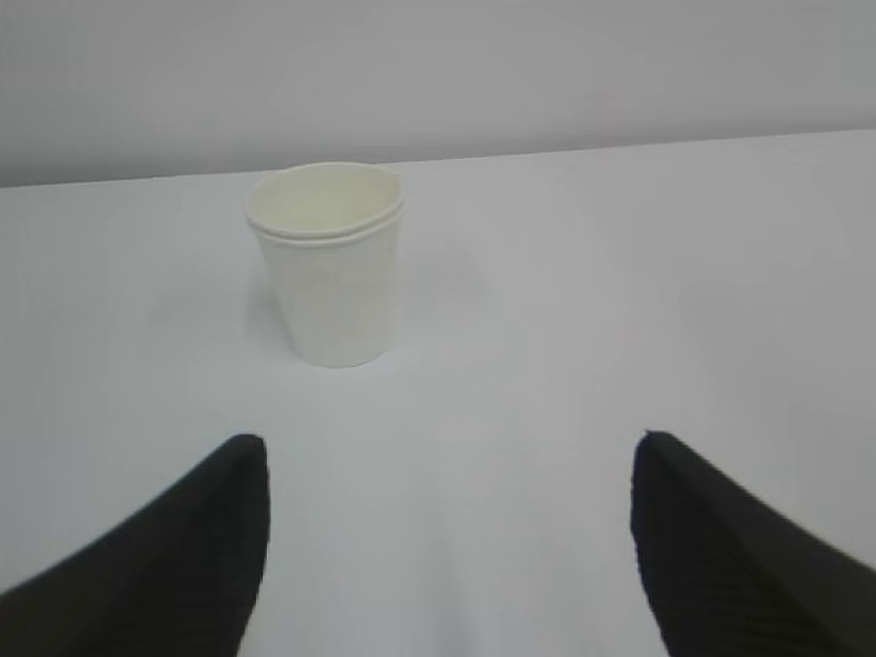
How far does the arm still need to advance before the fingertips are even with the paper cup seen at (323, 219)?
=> 23.9 cm
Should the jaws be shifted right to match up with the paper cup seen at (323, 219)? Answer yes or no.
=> no
